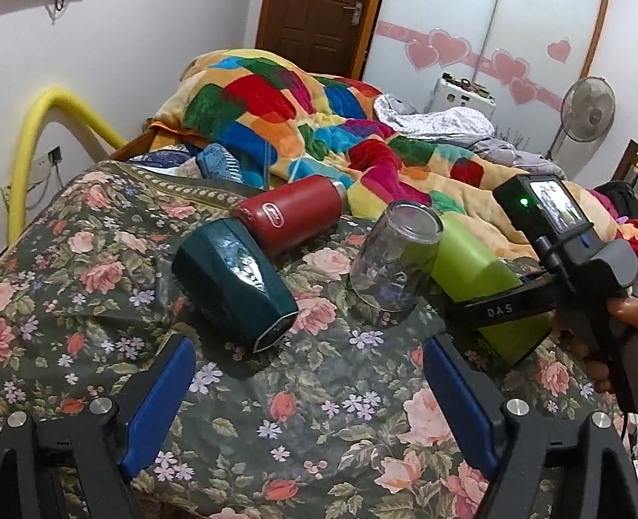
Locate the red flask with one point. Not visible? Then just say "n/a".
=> 290,215
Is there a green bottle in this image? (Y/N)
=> Y
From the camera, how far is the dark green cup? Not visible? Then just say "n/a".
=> 0.216 m
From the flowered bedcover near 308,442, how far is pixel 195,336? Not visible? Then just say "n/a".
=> 0.119 m
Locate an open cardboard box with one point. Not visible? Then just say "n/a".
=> n/a
